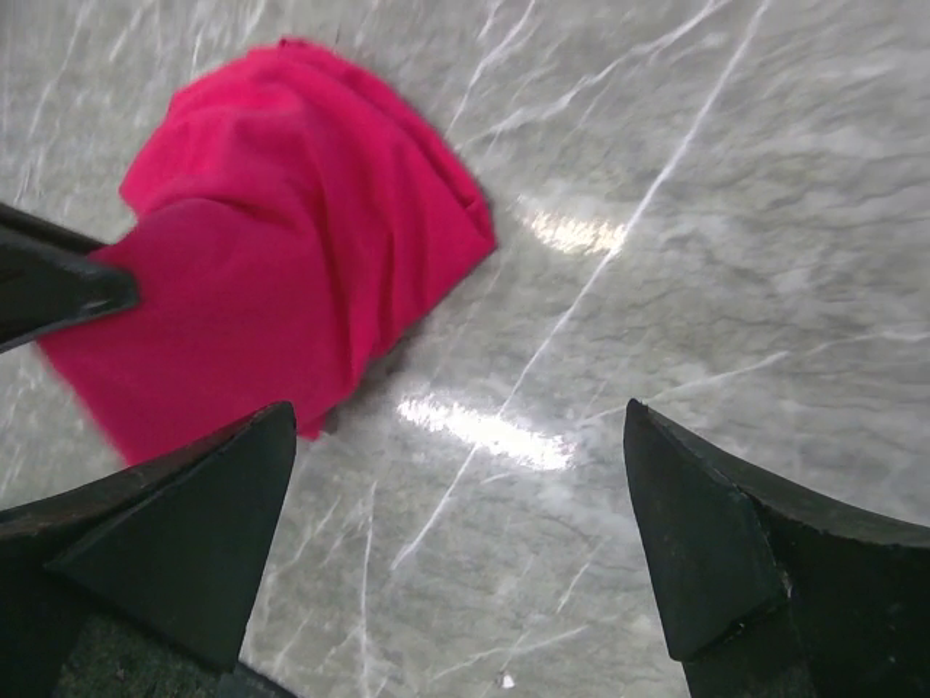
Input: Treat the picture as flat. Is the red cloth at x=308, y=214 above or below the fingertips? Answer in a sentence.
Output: The red cloth at x=308, y=214 appears above the fingertips in the picture.
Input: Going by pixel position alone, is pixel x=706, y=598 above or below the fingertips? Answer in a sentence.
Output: In the 2D image, pixel x=706, y=598 is below the fingertips.
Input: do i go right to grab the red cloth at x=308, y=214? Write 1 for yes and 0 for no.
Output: 0
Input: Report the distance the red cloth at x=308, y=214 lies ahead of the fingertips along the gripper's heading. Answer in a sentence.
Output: Measured along the approach axis, the fingertips are short of the red cloth at x=308, y=214 by 12.7 cm.
